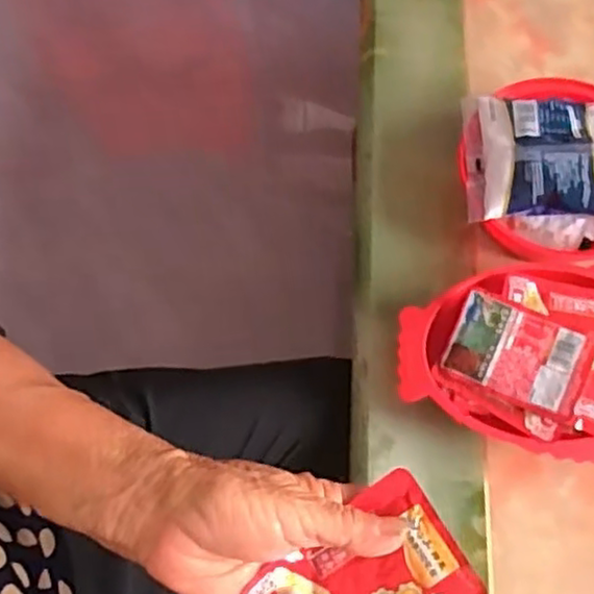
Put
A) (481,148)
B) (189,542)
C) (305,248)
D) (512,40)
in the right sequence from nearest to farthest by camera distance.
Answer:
(189,542)
(481,148)
(512,40)
(305,248)

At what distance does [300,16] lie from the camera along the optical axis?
56.83 inches

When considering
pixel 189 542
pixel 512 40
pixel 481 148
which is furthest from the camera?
pixel 512 40

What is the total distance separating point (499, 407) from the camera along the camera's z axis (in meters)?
0.518

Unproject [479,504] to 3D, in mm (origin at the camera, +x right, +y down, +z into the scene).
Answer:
(137, 155, 537)

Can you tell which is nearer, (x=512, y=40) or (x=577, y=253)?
(x=577, y=253)

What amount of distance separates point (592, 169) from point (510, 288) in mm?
116

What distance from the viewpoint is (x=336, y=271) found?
1.216m

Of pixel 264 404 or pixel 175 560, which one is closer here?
pixel 175 560

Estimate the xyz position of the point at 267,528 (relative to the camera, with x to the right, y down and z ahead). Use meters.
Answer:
(-0.013, 0.100, 0.315)

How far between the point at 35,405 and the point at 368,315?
33.0cm

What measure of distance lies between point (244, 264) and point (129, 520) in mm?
959

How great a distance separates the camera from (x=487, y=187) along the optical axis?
56.6 cm

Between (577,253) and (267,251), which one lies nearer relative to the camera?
(577,253)

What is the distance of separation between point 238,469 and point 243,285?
0.942m

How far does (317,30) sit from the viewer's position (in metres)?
1.427

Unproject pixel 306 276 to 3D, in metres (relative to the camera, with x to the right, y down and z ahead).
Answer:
(0.017, -0.035, 1.232)

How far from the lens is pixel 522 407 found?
515 mm

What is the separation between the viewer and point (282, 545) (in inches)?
12.57

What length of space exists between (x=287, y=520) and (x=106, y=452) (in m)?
0.087

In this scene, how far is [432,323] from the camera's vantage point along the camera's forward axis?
542 mm

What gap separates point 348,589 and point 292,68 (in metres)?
1.298

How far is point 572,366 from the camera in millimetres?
508
